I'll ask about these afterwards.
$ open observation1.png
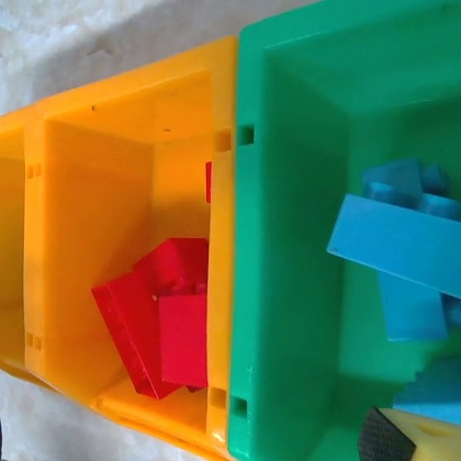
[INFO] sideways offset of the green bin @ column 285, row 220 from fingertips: 0.038 m right
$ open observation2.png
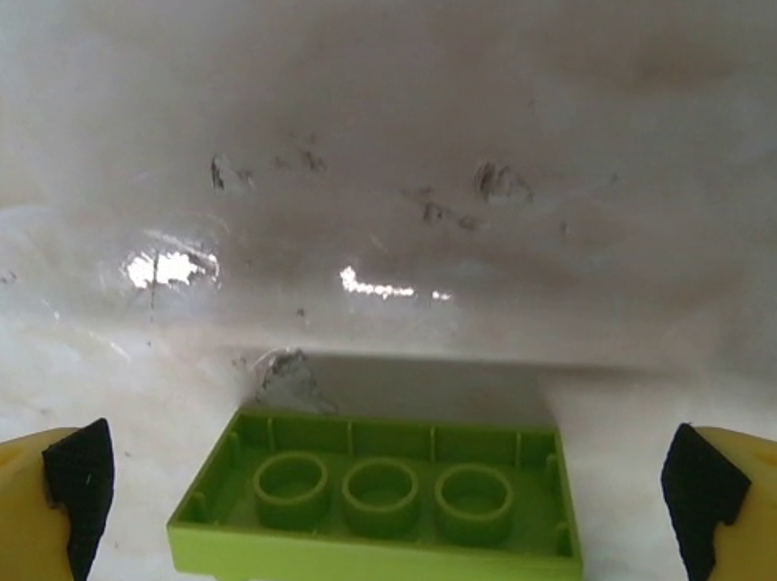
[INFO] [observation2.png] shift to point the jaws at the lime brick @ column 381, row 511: 0.001 m left / 0.013 m down
